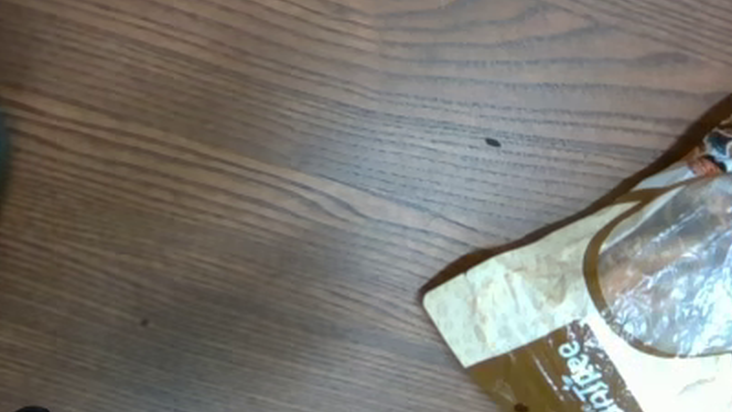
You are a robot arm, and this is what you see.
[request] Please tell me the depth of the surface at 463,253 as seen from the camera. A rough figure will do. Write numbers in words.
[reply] thirty-two centimetres
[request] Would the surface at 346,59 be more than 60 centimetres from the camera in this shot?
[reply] no
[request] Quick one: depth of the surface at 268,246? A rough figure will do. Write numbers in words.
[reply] thirty-one centimetres
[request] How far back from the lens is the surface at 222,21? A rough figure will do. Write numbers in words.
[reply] thirty centimetres
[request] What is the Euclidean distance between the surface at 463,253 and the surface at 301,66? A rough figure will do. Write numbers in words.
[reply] thirteen centimetres
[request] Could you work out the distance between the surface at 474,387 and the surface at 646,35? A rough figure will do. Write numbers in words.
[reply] twenty-two centimetres
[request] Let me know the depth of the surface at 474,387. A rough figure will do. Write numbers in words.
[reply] thirty-three centimetres
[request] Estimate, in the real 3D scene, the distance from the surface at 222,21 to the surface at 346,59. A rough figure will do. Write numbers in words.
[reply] seven centimetres
